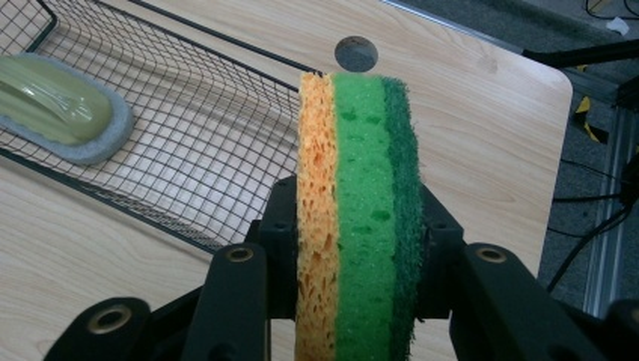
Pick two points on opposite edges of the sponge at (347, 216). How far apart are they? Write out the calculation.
Physical span ≈ 2.7 cm
Endpoints: (297, 216), (420, 217)
Span in pixels = √((420 − 297)² + (217 − 216)²) = 123 px
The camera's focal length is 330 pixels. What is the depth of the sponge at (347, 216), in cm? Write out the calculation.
Depth = focal length × physical span / span in pixels = 330 × 2.7 / 123 = 7.2 cm
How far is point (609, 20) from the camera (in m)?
1.220
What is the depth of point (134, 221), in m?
0.303
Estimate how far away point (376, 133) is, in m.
0.074
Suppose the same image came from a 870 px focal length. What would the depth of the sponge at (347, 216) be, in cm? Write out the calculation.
Depth = focal length × physical span / span in pixels = 870 × 2.7 / 123 = 19.1 cm
